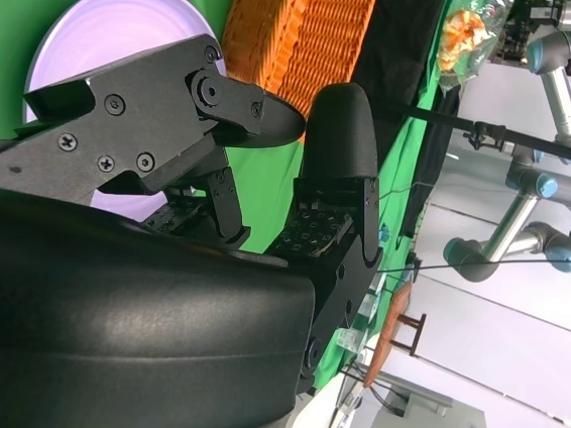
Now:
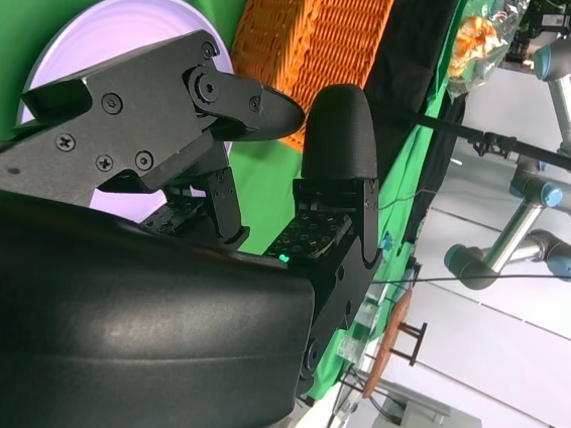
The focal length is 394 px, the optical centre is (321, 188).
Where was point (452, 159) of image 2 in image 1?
[448, 154]
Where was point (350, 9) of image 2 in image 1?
[336, 2]
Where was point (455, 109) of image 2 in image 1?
[448, 102]
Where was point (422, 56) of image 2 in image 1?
[412, 49]
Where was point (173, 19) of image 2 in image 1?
[164, 9]
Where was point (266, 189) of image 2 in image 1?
[260, 177]
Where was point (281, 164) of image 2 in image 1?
[276, 152]
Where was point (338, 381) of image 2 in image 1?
[340, 371]
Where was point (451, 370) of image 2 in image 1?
[454, 365]
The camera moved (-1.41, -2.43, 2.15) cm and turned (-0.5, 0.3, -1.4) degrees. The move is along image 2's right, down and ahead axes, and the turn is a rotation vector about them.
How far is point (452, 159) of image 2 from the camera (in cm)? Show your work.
In image 1: (448, 154)
Lens distortion: small
With the camera's turn undone = (448, 154) rotated by (0.5, -0.3, 1.4) degrees = (447, 154)
Shift in x = 447 - 452 = -5 px, too small to triangulate
Estimated depth ~ 171.2 cm
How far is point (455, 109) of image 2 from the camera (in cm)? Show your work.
In image 1: (448, 102)
Lens distortion: small
With the camera's turn undone = (448, 102) rotated by (0.5, -0.3, 1.4) degrees = (448, 102)
Shift in x = 448 - 455 = -7 px, too small to triangulate
Estimated depth ~ 123.1 cm
